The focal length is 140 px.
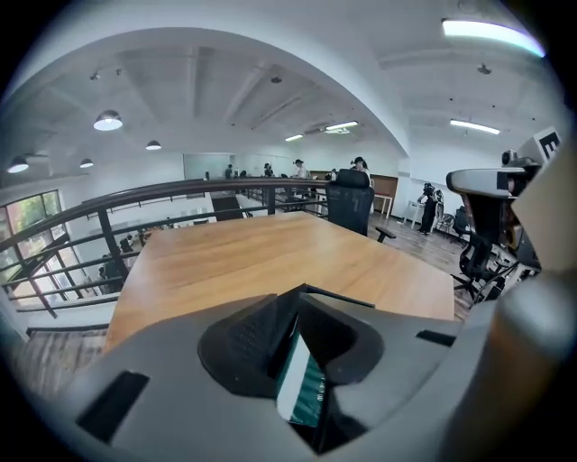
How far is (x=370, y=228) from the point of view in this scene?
3092 millimetres

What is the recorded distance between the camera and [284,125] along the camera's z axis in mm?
4972

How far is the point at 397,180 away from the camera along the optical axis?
3.772 metres

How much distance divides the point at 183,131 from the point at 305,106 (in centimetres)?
474.9

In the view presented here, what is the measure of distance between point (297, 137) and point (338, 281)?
6.515m

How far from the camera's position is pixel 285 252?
1.620 feet

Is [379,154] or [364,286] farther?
[379,154]

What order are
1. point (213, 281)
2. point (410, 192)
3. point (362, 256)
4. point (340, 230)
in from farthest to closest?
point (410, 192) → point (340, 230) → point (362, 256) → point (213, 281)

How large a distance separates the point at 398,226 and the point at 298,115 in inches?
193.32

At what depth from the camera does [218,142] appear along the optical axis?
505.6 cm

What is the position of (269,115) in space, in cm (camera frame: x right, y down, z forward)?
(-64.1, -417.2, 412.1)

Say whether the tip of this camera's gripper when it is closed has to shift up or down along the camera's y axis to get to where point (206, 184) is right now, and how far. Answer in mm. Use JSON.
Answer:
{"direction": "up", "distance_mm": 356}

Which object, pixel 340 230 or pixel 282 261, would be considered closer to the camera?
pixel 282 261

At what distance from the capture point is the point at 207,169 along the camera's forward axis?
17.532 ft

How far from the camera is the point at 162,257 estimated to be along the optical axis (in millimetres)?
383

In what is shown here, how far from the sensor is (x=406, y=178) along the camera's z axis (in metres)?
3.401

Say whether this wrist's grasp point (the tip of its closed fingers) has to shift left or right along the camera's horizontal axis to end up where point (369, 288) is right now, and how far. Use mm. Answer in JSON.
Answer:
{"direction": "right", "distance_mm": 223}

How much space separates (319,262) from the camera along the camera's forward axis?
1.460 ft

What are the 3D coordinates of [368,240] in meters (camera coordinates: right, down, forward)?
(0.413, 0.055, 0.629)

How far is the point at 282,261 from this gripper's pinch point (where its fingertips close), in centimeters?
33.5

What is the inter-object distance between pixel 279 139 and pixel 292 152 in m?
0.984

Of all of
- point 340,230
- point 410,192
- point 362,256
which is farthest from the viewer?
point 410,192

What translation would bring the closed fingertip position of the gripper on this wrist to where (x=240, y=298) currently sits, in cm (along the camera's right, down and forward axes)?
(-11.5, 10.6, 17.8)

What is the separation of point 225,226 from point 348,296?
0.643m

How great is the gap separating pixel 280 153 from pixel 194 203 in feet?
15.815

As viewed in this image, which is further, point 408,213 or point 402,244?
point 408,213

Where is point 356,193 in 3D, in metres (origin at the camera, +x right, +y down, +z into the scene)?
(0.680, -0.351, 1.217)
